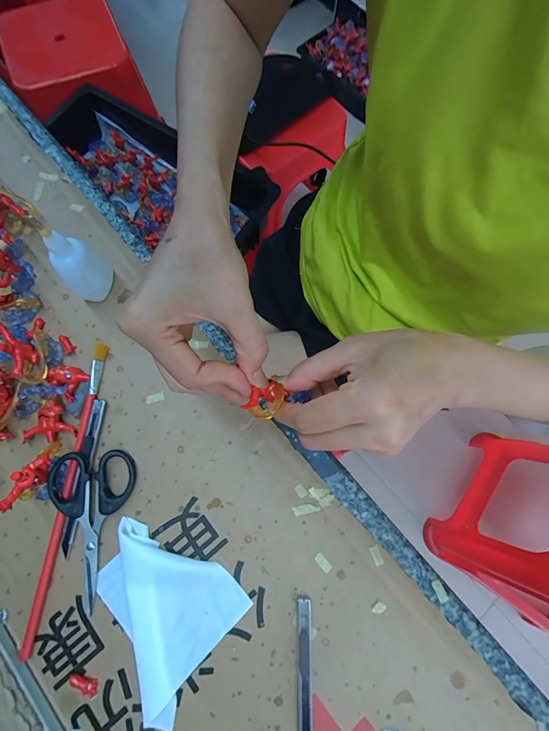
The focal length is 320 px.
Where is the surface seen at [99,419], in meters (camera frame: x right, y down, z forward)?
(-0.165, 0.051, 0.306)

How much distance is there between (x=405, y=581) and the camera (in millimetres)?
274

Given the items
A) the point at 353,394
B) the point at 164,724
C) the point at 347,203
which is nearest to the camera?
the point at 353,394

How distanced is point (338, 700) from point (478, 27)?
0.439m

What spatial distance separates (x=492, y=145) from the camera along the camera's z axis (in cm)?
18.6

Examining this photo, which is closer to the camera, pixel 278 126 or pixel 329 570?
pixel 329 570

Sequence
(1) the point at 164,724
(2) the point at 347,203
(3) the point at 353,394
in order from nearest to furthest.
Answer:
(3) the point at 353,394 → (1) the point at 164,724 → (2) the point at 347,203

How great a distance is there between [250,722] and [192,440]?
22.1 cm

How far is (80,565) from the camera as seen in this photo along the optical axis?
10.96 inches

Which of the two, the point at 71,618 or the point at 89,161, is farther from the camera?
the point at 89,161

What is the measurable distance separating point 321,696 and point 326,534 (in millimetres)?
116

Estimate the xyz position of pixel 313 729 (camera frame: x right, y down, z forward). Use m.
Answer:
(0.030, 0.279, 0.249)

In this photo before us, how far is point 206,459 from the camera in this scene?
11.76 inches

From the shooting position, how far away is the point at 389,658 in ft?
0.855

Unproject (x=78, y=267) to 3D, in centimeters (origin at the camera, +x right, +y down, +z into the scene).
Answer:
(-18.0, -9.0, 29.7)

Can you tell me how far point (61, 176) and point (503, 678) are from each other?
65.8 cm

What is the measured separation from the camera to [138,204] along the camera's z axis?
674 mm

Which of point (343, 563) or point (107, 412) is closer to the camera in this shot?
point (343, 563)

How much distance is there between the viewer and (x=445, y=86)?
0.178 meters

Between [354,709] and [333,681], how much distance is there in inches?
0.94

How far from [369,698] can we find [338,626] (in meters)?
0.054

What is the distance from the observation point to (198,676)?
26.0 centimetres

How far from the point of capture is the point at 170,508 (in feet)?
0.950
